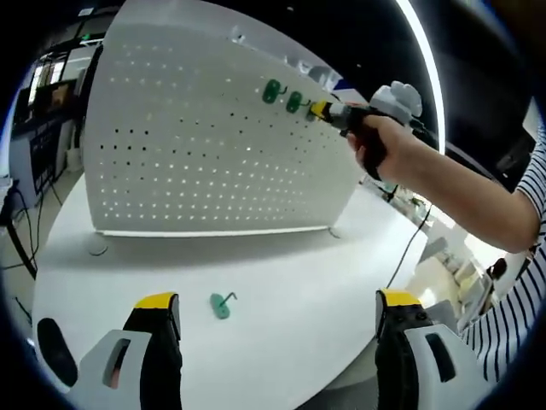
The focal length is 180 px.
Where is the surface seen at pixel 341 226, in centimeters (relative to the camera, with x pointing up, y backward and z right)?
(-7.2, -70.6, 27.0)

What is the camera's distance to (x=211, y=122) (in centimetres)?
24.9

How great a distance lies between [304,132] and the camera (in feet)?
1.14

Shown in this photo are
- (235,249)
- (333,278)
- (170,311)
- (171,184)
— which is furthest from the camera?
(333,278)

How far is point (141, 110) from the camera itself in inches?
6.99

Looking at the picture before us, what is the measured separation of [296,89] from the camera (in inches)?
10.96

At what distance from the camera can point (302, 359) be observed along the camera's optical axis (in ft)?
0.71

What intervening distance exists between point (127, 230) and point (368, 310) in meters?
0.56

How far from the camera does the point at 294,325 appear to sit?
0.27 metres

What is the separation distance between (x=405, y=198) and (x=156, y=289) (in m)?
4.00

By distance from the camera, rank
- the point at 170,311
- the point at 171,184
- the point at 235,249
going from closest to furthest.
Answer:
the point at 170,311, the point at 171,184, the point at 235,249

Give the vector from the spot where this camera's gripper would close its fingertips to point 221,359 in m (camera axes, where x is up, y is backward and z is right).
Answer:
(-0.156, -0.054, -0.072)

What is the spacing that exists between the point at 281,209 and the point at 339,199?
0.741 feet

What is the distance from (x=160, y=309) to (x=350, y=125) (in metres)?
0.30

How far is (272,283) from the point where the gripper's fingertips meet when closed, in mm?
238

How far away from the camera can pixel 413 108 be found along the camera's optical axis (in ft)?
0.56

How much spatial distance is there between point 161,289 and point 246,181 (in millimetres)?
255

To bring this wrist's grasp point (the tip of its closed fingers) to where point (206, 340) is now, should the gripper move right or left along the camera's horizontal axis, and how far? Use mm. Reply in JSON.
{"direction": "left", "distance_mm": 95}

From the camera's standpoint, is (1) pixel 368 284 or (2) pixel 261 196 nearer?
(2) pixel 261 196

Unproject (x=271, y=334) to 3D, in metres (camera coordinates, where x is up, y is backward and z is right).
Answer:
(-0.201, -0.243, -0.006)

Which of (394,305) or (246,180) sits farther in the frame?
(246,180)

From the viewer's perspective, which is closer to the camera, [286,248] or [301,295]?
[301,295]

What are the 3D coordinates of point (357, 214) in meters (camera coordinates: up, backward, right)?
(-0.031, -0.932, 0.455)

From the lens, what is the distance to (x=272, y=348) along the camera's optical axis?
220 mm

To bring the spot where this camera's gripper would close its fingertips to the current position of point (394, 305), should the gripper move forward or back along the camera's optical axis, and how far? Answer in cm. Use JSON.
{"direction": "back", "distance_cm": 5.0}

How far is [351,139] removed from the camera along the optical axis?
0.812ft

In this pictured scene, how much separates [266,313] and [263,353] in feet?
0.25
